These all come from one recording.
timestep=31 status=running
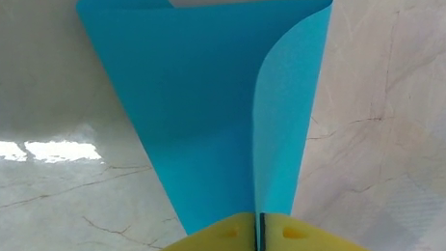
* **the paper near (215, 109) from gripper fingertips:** 4 cm
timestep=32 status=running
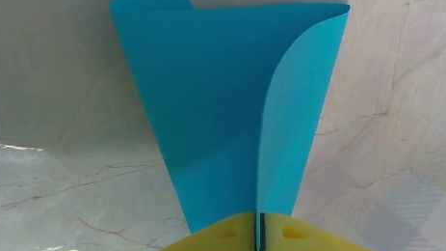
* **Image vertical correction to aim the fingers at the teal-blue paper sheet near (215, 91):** up
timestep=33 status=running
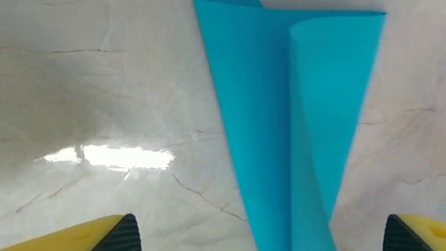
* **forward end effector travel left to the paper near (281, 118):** 5 cm
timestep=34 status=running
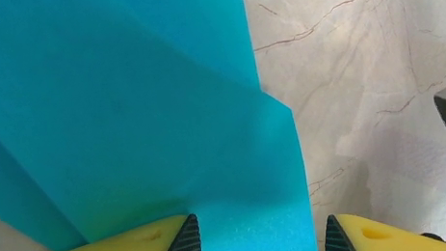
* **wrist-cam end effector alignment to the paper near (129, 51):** left by 3 cm, then up by 5 cm
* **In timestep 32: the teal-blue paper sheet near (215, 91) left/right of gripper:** left
